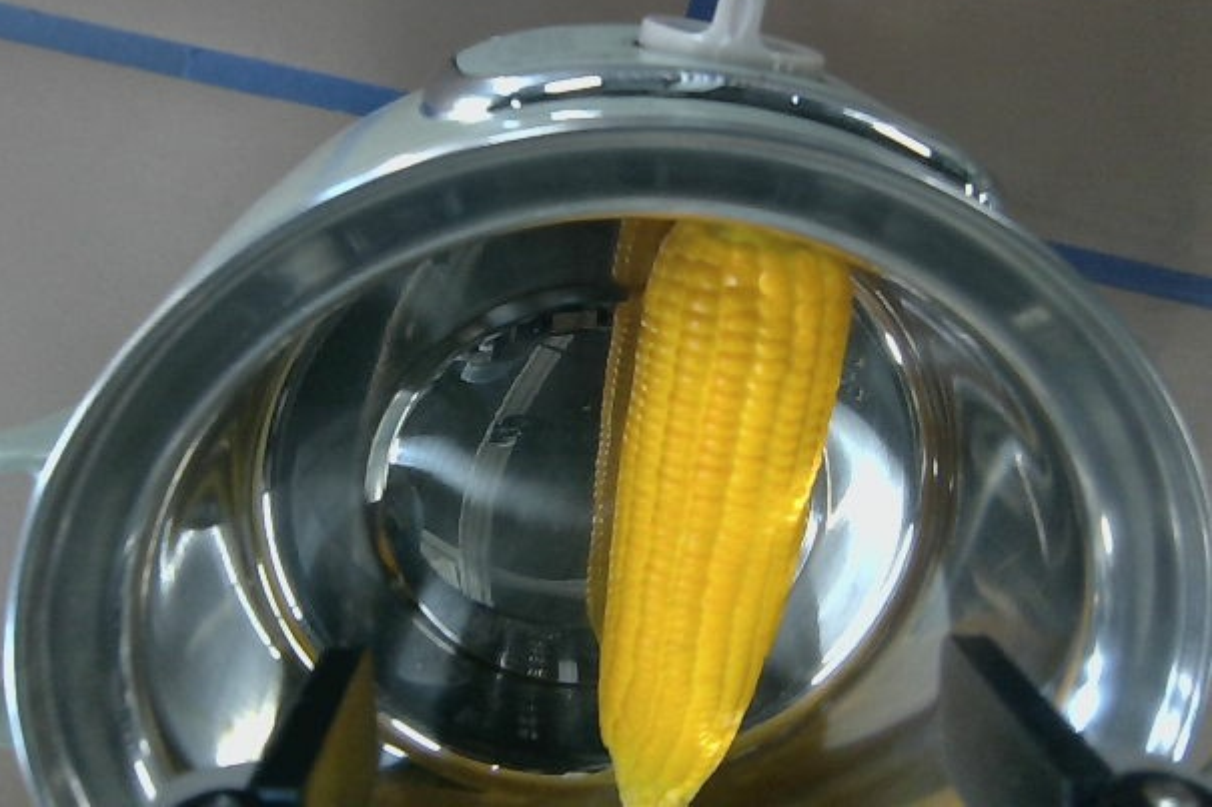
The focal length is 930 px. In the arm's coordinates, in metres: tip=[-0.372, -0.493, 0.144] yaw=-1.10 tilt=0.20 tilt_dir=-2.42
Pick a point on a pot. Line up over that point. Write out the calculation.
Pot: at (407, 367)
Where the gripper would land: (611, 477)
Error right in the picture ~ -0.052 m
Error up in the picture ~ 0.020 m
Picture right, in the arm's axes = (cos(yaw), sin(yaw)) = (cos(-1.10), sin(-1.10)) = (0.454, -0.891)
Picture up, in the arm's axes = (-sin(yaw), cos(yaw)) = (0.891, 0.454)
Move = error right * picture right + error up * picture up = -0.052 * (0.454, -0.891) + 0.020 * (0.891, 0.454) = (-0.006, 0.055) m
Target = tip + move = (-0.372, -0.493) + (-0.006, 0.055) = (-0.378, -0.438) m
Length of the move = sqrt((-0.006)**2 + 0.055**2) = 0.055 m
Lined up already (within 0.02 m)? 0.055 >= 0.02, so no
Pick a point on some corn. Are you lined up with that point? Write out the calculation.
Corn: at (746, 307)
Where the gripper would land: (611, 477)
Error right in the picture ~ 0.026 m
Error up in the picture ~ 0.049 m
Picture right, in the arm's axes = (cos(yaw), sin(yaw)) = (cos(-1.10), sin(-1.10)) = (0.454, -0.891)
Picture up, in the arm's axes = (-sin(yaw), cos(yaw)) = (0.891, 0.454)
Move = error right * picture right + error up * picture up = 0.026 * (0.454, -0.891) + 0.049 * (0.891, 0.454) = (0.055, -0.001) m
Target = tip + move = (-0.372, -0.493) + (0.055, -0.001) = (-0.317, -0.494) m
Length of the move = sqrt(0.055**2 + (-0.001)**2) = 0.055 m
Lined up (within 0.02 m)? 0.055 >= 0.02, so no
